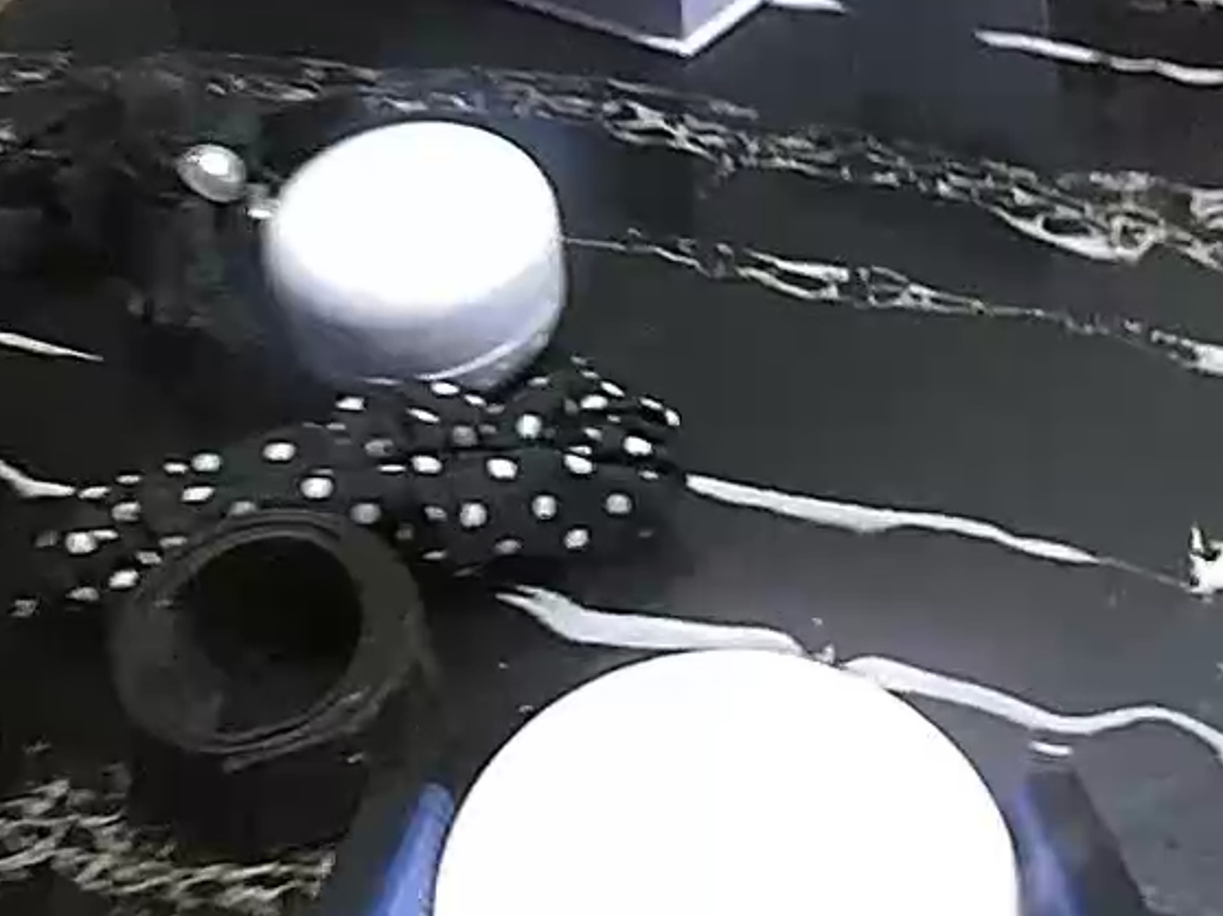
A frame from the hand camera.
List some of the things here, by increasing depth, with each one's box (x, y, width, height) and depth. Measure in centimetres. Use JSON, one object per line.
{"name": "black tape roll", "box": [110, 511, 322, 346], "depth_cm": 19.3}
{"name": "black polka dot fabric", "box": [39, 359, 643, 246], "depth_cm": 19.4}

